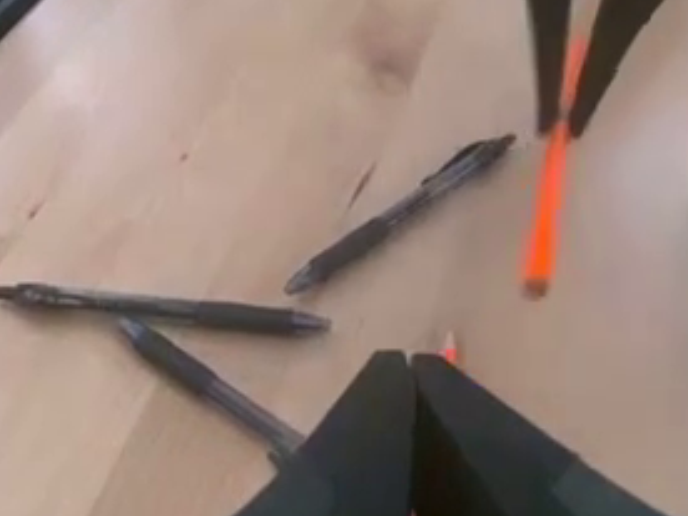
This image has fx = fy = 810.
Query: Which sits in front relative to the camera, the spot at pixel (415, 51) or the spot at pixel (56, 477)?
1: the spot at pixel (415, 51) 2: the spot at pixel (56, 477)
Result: 2
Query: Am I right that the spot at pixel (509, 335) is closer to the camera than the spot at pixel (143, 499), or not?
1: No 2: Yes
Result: 1
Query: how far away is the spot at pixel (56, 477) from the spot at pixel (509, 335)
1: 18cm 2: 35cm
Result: 1
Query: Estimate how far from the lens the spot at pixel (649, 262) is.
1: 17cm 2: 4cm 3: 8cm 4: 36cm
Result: 4
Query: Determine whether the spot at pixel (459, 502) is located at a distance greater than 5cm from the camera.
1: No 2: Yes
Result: 2
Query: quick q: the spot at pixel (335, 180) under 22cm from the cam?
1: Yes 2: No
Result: 2
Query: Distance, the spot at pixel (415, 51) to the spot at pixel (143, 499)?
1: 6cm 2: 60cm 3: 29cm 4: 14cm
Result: 3
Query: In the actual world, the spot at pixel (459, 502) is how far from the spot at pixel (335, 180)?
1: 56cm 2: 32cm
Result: 2
